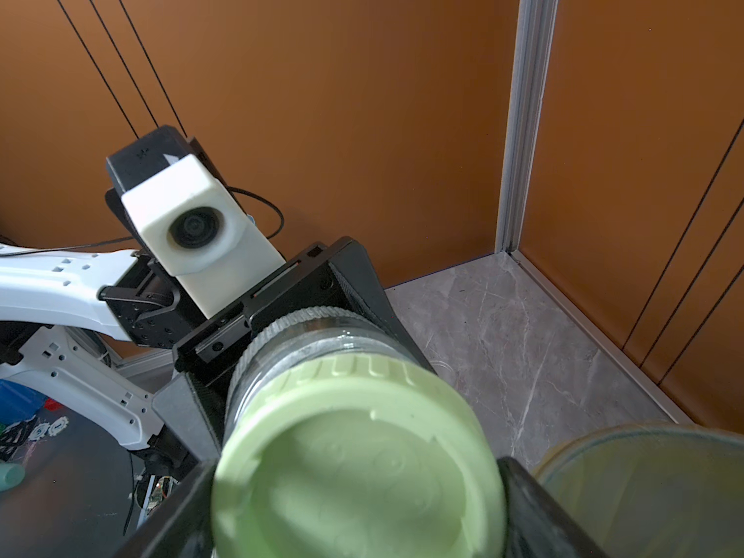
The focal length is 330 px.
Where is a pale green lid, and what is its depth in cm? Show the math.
Location: (359, 497)
Opposite edges: (216, 472), (498, 472)
Size in pixels = 498 - 216 = 282 px
Physical size ≈ 6.9 cm
Distance from the camera = focal length × physical size / size in pixels = 330 × 6.9 / 282 = 8.1 cm
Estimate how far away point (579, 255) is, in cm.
64.9
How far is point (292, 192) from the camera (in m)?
0.661
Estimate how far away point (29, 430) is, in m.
0.699
